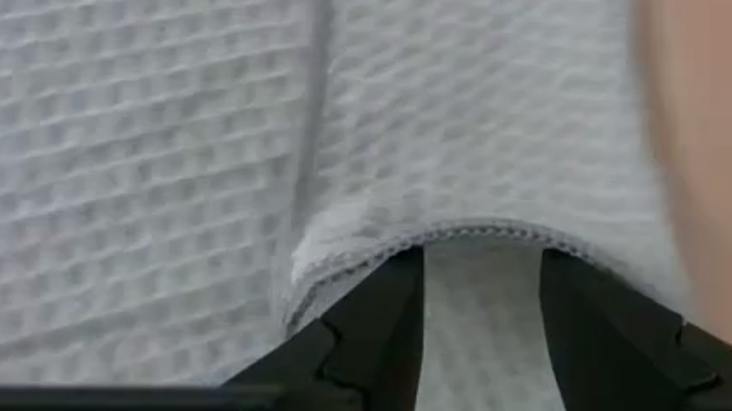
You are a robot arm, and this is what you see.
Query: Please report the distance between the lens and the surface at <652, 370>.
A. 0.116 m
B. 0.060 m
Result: B. 0.060 m
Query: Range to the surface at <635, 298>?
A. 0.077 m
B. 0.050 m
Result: A. 0.077 m
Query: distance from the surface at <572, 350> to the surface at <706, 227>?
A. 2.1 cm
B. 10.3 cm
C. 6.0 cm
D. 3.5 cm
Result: B. 10.3 cm
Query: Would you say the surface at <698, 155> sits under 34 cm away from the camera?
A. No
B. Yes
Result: B. Yes
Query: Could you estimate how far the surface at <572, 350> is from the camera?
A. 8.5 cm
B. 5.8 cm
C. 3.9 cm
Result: A. 8.5 cm
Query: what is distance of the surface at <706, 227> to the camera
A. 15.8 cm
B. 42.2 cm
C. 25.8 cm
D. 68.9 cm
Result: A. 15.8 cm
